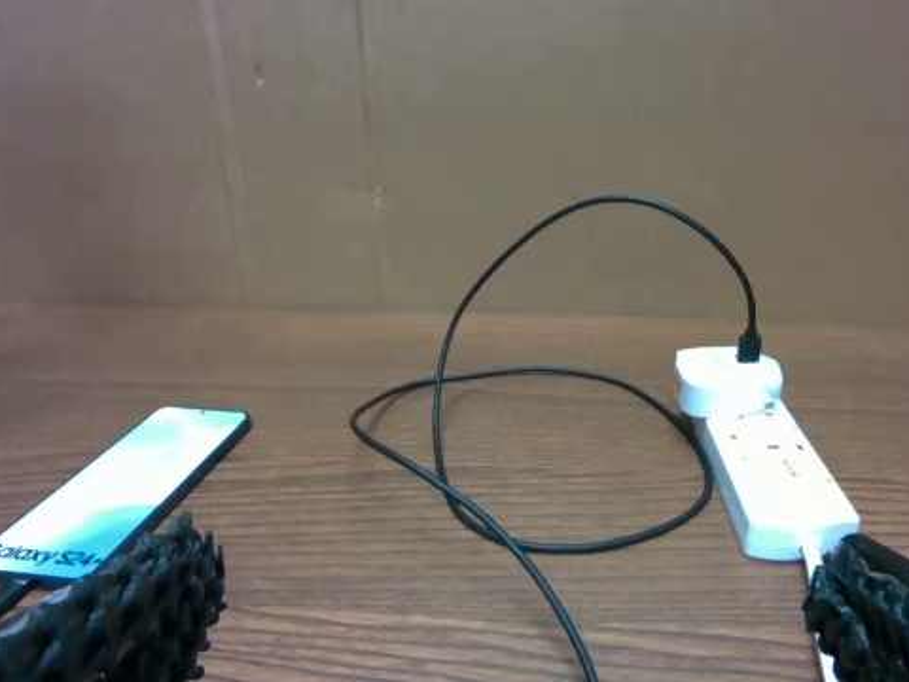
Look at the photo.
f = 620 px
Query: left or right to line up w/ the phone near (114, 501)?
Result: Left, I think.
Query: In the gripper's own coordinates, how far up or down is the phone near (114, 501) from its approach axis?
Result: Shift 168 mm down.
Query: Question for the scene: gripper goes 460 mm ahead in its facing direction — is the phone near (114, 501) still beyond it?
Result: no
